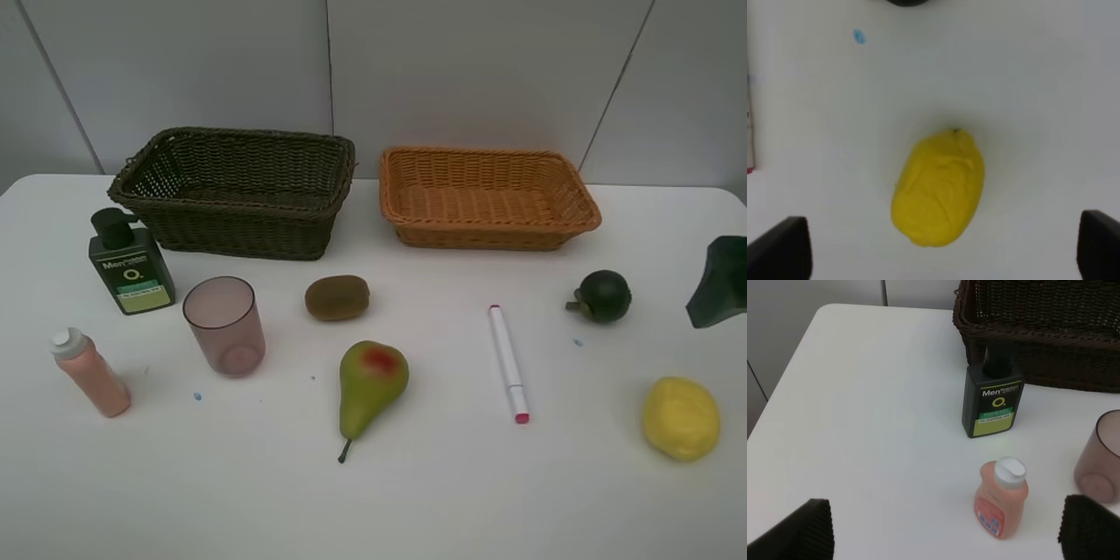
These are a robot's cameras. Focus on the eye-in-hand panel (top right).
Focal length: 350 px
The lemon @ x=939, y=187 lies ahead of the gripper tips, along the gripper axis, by 0.105 m.
